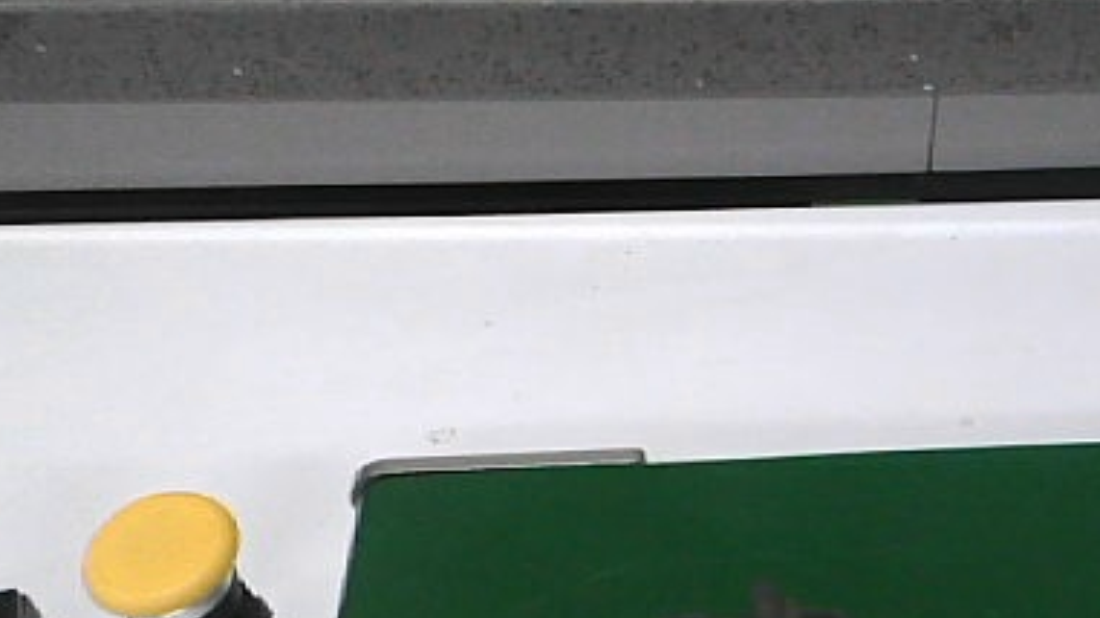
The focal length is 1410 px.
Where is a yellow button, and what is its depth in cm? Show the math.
Position in the image: (166, 550)
Edge pixels: (88, 555), (235, 555)
Span in pixels = 235 - 88 = 147 px
True span ~ 3.7 cm
Depth = focal length * true span / span in pixels = 1410 * 3.7 / 147 = 35.5 cm
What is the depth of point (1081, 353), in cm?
50.8
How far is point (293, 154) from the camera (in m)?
0.551
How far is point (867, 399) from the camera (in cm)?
49.3
